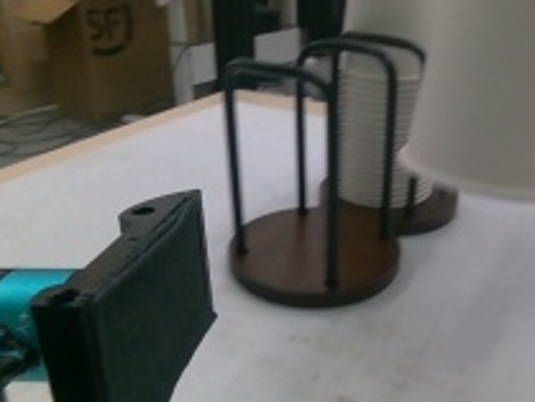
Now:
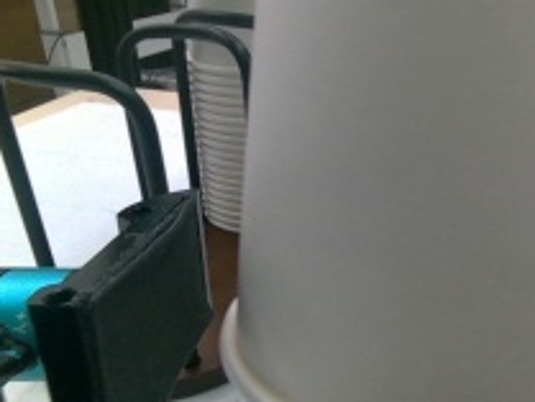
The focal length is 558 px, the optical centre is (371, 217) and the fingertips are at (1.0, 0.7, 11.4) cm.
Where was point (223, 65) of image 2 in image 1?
[371, 73]
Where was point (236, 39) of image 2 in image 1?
[386, 54]
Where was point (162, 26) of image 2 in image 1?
[332, 42]
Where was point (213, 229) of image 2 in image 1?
[351, 206]
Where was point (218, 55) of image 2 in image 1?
[368, 65]
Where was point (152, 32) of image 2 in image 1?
[323, 47]
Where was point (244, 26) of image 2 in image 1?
[392, 44]
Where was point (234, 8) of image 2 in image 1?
[383, 31]
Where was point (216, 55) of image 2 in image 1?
[366, 65]
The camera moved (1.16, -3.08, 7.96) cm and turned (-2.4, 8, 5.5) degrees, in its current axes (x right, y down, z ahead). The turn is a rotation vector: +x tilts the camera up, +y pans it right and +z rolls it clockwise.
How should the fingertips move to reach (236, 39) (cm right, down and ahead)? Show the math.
Same point in image 1: (386, 54)
Lens distortion: small
Without the rotation = (386, 54) rotated by (2.4, -8, -5.5) degrees = (290, 30)
Shift in x = 290 - 236 = 54 px
Pixels from centre = 290 - 371 = -81 px
Depth = (focal length * move right - pixels from centre * move ahead) / shift = (558 * 1.16 - (-81) * 7.96) / 54 = (647.28 - (-644.76)) / 54 = 1292.04 / 54 = 23.9 cm
Right of the camera = (x - centre x) * depth / focal length = (236 - 371) * 23.9 / 558 = -5.8 cm
Down from the camera = (y - centre y) * depth / focal length = (39 - 217) * 23.9 / 558 = -7.6 cm
Offset = (right, down, depth) - fingertips = (-5.8, -7.6, 23.9) - (1.0, 0.7, 11.4) = (-6.8, -8.3, 12.5) cm
Is that point where the fingertips would close? no
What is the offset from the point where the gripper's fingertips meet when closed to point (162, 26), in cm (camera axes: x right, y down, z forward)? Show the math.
Same point in image 1: (332, 42)
Lens distortion: small
Without the rotation = (332, 42) rotated by (2.4, -8, -5.5) degrees = (233, 20)
Shift in x = 233 - 162 = 71 px
Pixels from centre = 233 - 371 = -138 px
Depth = (focal length * move right - pixels from centre * move ahead) / shift = (558 * 1.16 - (-138) * 7.96) / 71 = (647.28 - (-1098.48)) / 71 = 1745.76 / 71 = 24.6 cm
Right of the camera = (x - centre x) * depth / focal length = (162 - 371) * 24.6 / 558 = -9.2 cm
Down from the camera = (y - centre y) * depth / focal length = (26 - 217) * 24.6 / 558 = -8.4 cm
Offset = (right, down, depth) - fingertips = (-9.2, -8.4, 24.6) - (1.0, 0.7, 11.4) = (-10.2, -9.1, 13.2) cm
Is that point where the fingertips would close? no
